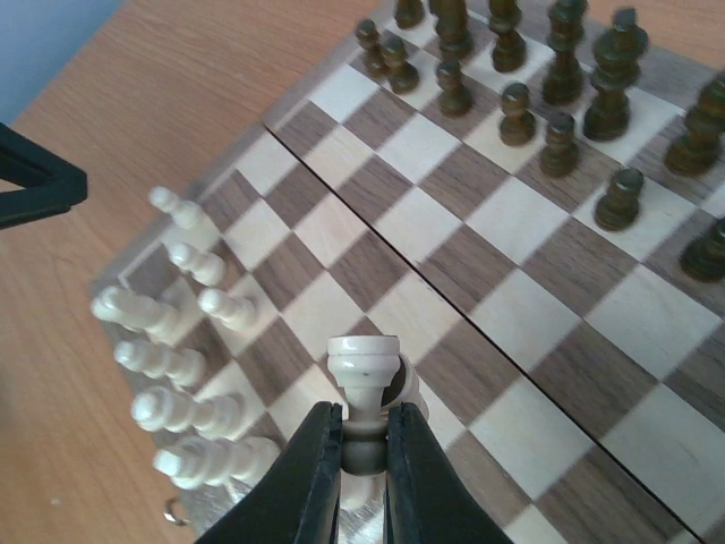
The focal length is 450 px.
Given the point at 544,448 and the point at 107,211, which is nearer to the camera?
the point at 544,448

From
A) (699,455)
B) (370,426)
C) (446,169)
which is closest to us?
(370,426)

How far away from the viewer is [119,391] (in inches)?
10.05

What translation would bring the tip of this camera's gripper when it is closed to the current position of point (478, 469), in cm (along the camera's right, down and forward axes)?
(3.9, 3.7, 5.9)

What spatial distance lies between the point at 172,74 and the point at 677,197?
0.358 metres

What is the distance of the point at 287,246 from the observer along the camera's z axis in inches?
8.61

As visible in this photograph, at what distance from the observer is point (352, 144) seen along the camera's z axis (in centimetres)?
22.8

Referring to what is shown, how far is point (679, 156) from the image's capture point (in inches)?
6.41

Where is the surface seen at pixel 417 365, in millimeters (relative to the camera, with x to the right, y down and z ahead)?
(22, 38, 175)

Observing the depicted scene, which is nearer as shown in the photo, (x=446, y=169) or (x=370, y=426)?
(x=370, y=426)

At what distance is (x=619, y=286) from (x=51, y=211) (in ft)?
0.797

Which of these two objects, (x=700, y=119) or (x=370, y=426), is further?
(x=700, y=119)

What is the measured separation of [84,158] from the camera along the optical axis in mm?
357

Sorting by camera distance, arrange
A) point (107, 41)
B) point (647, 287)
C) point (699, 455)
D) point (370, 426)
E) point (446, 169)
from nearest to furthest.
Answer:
point (370, 426), point (699, 455), point (647, 287), point (446, 169), point (107, 41)

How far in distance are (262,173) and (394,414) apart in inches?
7.45

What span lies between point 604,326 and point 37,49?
57.0cm

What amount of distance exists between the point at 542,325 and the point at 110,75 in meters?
0.418

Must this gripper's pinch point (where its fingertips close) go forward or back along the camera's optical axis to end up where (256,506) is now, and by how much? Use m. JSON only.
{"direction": "back", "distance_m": 0.042}

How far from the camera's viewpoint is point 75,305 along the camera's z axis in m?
0.296

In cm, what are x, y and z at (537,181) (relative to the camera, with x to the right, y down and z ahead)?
(7.4, -3.7, 18.6)

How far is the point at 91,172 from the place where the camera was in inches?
13.60

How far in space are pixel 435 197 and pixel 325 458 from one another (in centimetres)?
15.1

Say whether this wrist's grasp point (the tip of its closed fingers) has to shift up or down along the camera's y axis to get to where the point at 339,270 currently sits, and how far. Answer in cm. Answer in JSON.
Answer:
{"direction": "up", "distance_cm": 3.2}

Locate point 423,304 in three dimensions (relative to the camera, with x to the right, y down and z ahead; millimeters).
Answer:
(25, 14, 183)

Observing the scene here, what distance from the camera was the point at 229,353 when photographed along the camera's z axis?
0.686 feet

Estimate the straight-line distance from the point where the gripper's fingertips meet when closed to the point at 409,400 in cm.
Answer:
1.0

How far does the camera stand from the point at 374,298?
192 mm
